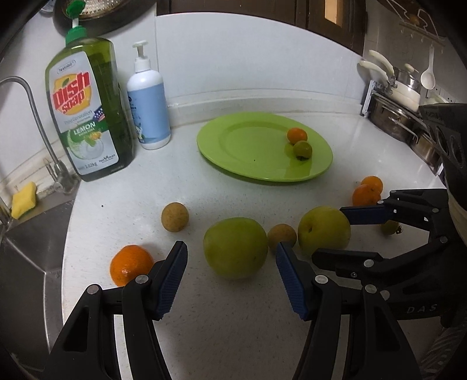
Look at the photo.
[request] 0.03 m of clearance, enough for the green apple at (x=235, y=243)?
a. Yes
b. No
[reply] b
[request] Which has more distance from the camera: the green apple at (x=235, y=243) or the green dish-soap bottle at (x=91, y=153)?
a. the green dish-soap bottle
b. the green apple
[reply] a
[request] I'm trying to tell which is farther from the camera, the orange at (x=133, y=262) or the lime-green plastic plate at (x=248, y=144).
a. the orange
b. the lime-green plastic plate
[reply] b
